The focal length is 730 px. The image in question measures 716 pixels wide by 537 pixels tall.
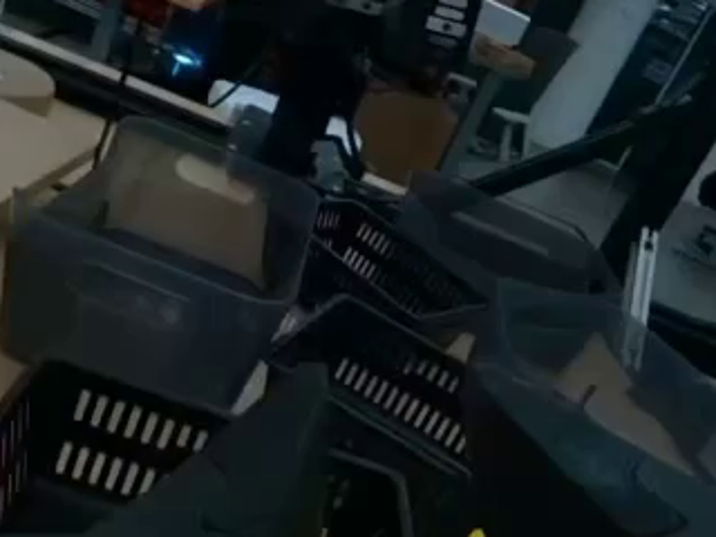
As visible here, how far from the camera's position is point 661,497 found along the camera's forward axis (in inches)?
2.59

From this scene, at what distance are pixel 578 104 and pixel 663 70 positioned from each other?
1.520 ft

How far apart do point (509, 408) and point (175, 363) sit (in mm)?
264

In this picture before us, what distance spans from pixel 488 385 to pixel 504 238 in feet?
2.234

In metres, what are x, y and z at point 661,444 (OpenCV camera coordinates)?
(0.225, 0.131, 0.541)

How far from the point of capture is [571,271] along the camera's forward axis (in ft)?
2.510

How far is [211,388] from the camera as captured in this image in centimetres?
33.6

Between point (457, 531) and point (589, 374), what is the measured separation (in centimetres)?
33.3

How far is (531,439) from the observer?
8.1 cm

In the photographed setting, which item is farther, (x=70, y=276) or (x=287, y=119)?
(x=287, y=119)

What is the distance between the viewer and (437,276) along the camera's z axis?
24.05 inches

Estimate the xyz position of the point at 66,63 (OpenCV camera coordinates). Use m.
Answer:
(-0.301, -0.211, 0.739)

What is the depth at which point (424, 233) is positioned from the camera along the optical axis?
74.1cm

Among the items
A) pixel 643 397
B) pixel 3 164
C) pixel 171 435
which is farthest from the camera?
pixel 643 397

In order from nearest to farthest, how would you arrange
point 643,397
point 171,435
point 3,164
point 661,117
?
point 171,435
point 3,164
point 643,397
point 661,117

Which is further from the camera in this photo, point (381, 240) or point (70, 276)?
point (381, 240)

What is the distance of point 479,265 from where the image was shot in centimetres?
75.9

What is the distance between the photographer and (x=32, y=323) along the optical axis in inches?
13.18

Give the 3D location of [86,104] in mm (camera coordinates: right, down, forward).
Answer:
(-267, -161, 704)

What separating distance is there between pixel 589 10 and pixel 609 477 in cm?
434.1

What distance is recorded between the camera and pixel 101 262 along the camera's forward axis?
1.037 ft

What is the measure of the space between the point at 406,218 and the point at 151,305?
0.445 m

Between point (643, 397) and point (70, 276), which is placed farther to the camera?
point (643, 397)
